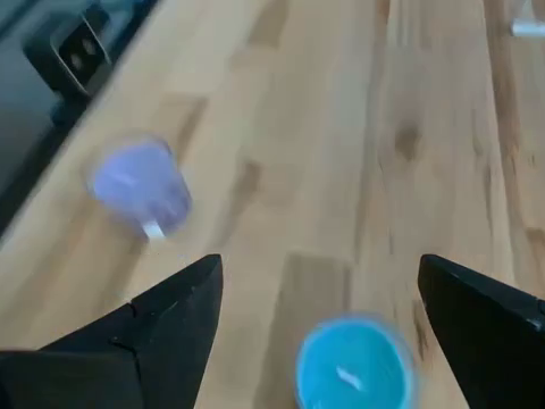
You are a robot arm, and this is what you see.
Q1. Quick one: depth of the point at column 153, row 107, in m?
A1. It's 0.300m away.

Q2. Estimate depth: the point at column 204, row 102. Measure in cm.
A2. Its depth is about 29.8cm.

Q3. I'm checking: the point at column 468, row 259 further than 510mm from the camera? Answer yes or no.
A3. no

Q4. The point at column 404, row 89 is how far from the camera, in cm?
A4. Close to 28.8cm.

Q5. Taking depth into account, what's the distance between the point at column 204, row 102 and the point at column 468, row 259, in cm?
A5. About 22.3cm.

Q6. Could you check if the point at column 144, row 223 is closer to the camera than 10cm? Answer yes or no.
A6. no

